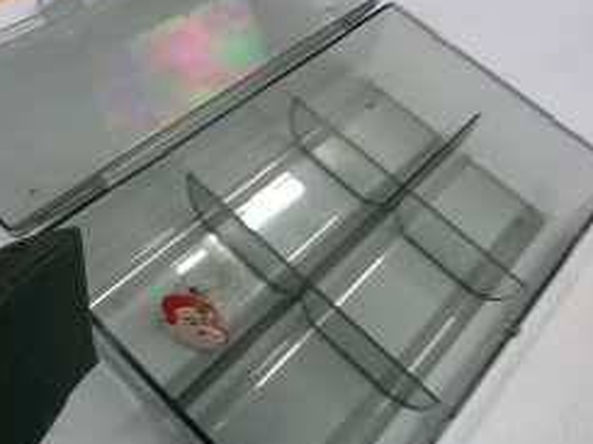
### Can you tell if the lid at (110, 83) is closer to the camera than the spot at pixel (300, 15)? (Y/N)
Y

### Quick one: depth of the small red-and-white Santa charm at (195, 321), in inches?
It's about 7.0 inches away.

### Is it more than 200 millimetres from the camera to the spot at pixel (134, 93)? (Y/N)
Y

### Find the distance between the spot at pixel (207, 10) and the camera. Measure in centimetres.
Roughly 27.4 centimetres from the viewpoint.

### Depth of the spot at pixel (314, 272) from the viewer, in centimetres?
Roughly 20.8 centimetres from the viewpoint.

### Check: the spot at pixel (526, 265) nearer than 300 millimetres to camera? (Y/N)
Y

